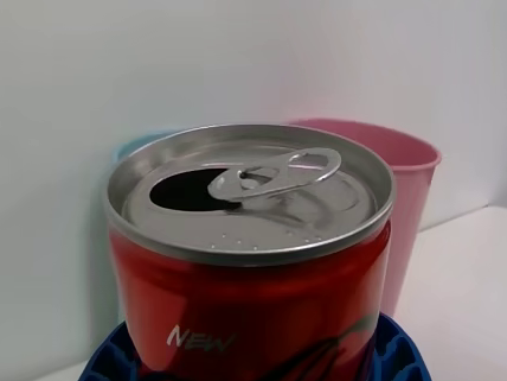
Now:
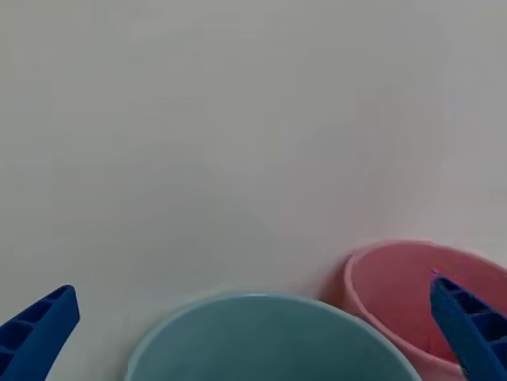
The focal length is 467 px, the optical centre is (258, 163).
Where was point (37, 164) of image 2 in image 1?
[53, 4]
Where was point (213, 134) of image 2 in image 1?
[174, 4]
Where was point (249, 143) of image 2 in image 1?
[201, 15]
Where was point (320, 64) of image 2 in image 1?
out of view
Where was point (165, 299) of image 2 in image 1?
[141, 129]
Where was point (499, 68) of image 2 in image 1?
out of view
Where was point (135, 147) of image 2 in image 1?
[119, 4]
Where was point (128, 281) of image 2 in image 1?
[114, 107]
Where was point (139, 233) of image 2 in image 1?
[122, 70]
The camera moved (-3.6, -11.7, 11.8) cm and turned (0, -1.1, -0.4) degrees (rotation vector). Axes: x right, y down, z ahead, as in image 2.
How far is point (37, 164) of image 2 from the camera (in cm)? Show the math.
Match in image 1: (53, 4)
Lens distortion: small
Corrected for the turn = (53, 4) rotated by (0, 1.1, 0.4) degrees = (65, 4)
Shift in y = 4 - 164 = -160 px
Pixels from centre = 4 - 163 = -159 px
Depth = (focal length * move down - pixels from centre * move ahead) / shift = (467 * (-11.7) - (-159) * 11.8) / (-160) = (-5463.9 - (-1876.2)) / (-160) = -3587.7 / (-160) = 22.4 cm
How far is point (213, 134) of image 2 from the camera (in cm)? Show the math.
Match in image 1: (174, 4)
Lens distortion: small
Corrected for the turn = (174, 4) rotated by (0, 1.1, 0.4) degrees = (184, 4)
Shift in y = 4 - 134 = -130 px
Pixels from centre = 4 - 163 = -159 px
Depth = (focal length * move down - pixels from centre * move ahead) / shift = (467 * (-11.7) - (-159) * 11.8) / (-130) = (-5463.9 - (-1876.2)) / (-130) = -3587.7 / (-130) = 27.6 cm
